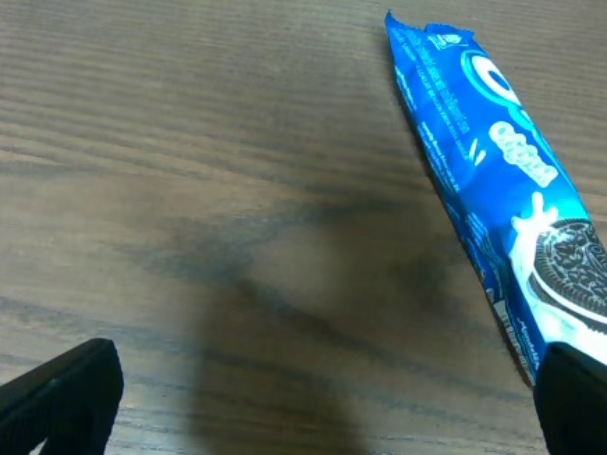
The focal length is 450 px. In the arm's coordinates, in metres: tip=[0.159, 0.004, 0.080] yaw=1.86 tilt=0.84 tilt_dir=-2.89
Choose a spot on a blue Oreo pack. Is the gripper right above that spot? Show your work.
Blue Oreo pack: pixel (511, 202)
Going straight down, the gripper lands at: (311, 375)
Gap right in the image ≈ 0.073 m
Gap up in the image ≈ 0.061 m
Image right, in the arm's axes = (cos(yaw), sin(yaw)) = (cos(1.86), sin(1.86)) = (-0.285, 0.958)
Image up, in the arm's axes = (-sin(yaw), cos(yaw)) = (-0.958, -0.285)
Move = gap right × image right + gap up × image up = 0.073 × (-0.285, 0.958) + 0.061 × (-0.958, -0.285) = (-0.079, 0.053) m
Target = tip + move = (0.159, 0.004) + (-0.079, 0.053) = (0.080, 0.057) m
Length of the move = √((-0.079)² + 0.053²) = 0.095 m
Lined up (within 0.02 m)? 0.095 ≥ 0.02, so no
